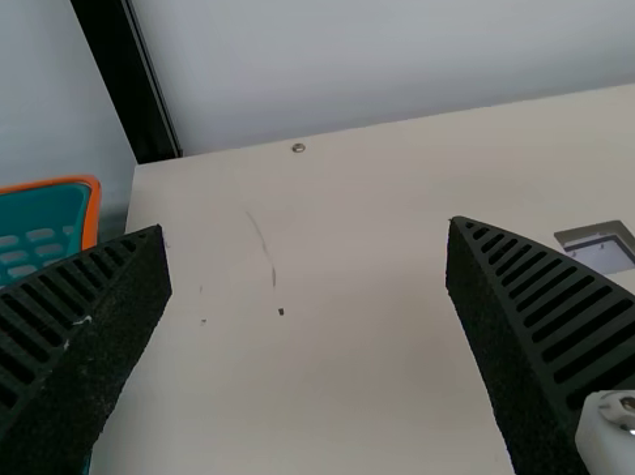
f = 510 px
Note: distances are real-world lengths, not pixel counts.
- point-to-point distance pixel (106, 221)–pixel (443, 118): 37 centimetres
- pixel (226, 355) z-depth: 36 centimetres
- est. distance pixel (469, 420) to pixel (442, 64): 36 centimetres
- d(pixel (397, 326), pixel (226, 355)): 12 centimetres
